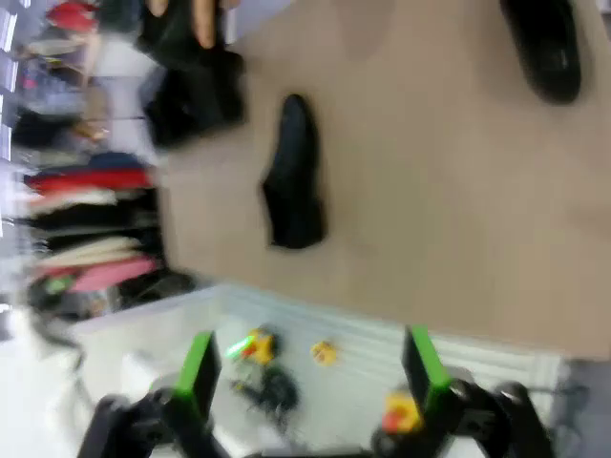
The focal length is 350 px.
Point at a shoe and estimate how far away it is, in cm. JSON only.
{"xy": [293, 171], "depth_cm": 54.5}
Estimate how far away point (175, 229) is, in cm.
106.6
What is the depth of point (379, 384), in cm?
74.3
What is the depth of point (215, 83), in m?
0.655
